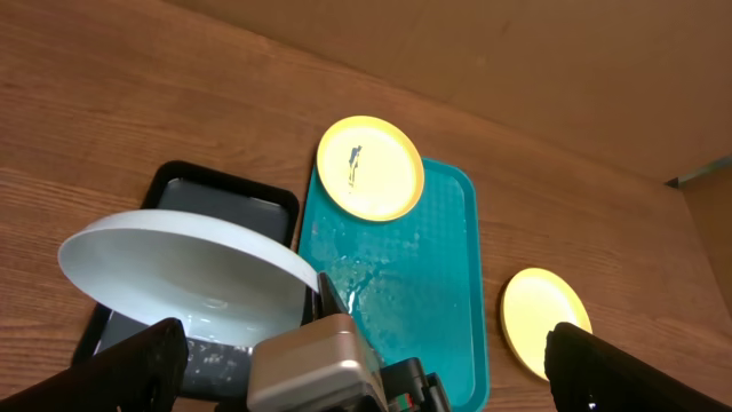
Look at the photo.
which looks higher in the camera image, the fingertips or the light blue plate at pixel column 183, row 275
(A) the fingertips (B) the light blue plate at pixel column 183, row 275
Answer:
B
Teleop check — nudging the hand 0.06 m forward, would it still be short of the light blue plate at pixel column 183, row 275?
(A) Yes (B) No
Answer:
A
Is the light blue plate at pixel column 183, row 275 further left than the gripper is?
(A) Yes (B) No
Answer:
A
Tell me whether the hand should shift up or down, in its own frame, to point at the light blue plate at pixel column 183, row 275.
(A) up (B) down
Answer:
B
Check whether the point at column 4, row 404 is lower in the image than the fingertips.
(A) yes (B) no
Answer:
A
